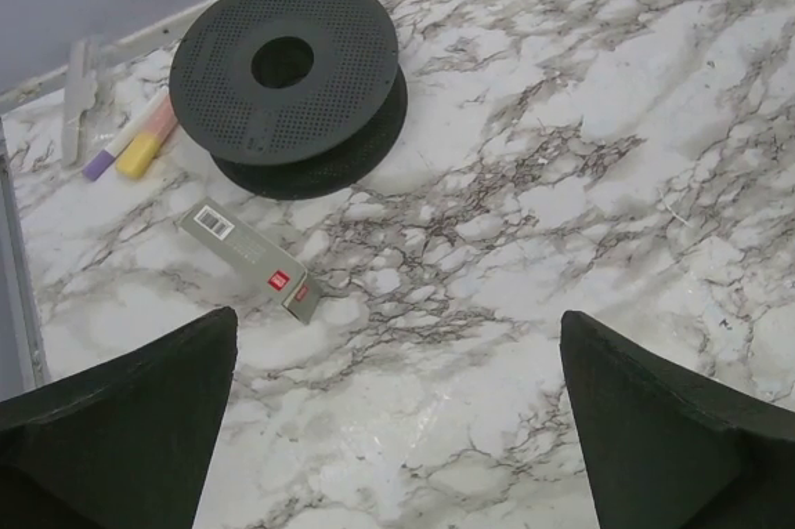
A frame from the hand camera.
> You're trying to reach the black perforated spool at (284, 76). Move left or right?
left
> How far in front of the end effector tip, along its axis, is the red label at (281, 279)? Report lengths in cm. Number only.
16.3
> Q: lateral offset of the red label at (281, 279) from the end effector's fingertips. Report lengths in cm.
9.8 to the left
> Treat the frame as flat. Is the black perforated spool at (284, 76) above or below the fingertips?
above
